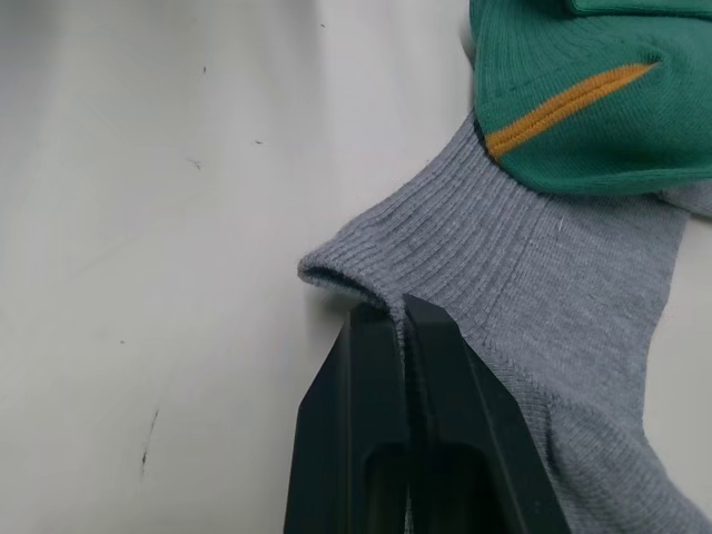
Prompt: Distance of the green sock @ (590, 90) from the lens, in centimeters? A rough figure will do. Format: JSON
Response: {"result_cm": 11}

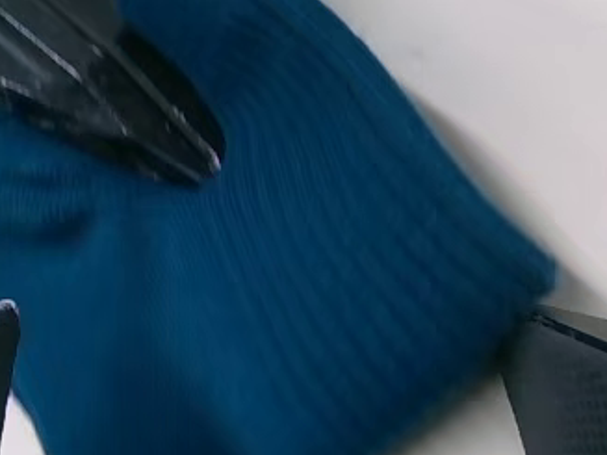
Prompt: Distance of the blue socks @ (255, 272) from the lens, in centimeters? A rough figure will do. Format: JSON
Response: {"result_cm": 11}

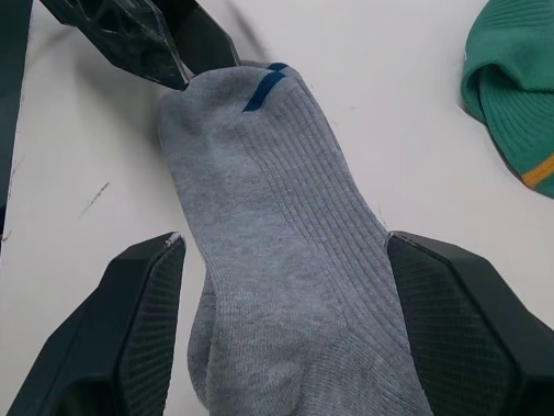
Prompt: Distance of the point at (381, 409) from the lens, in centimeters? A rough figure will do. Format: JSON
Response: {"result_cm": 13}

